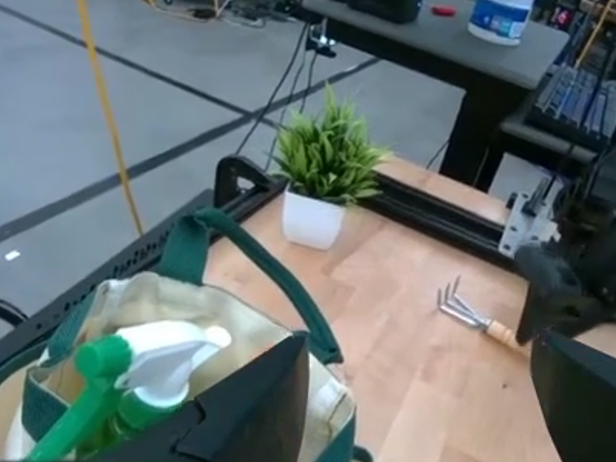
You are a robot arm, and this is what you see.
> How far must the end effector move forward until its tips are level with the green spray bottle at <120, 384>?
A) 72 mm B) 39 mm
A
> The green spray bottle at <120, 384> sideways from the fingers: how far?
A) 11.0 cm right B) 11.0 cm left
B
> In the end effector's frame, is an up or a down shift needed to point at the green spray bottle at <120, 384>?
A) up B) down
B
